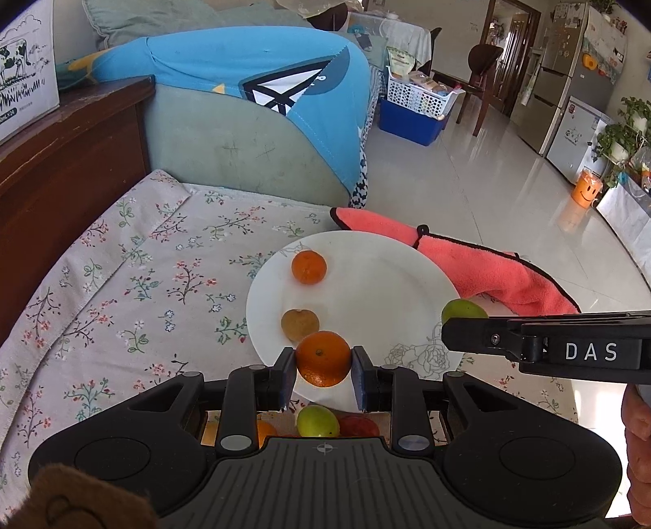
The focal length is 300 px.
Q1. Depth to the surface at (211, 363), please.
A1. around 233 mm

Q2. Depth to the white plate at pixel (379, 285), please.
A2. around 309 mm

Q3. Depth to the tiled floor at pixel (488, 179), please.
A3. around 1450 mm

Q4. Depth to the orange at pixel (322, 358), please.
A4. around 141 mm

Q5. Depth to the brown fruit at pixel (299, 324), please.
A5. around 242 mm

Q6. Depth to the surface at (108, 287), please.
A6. around 270 mm

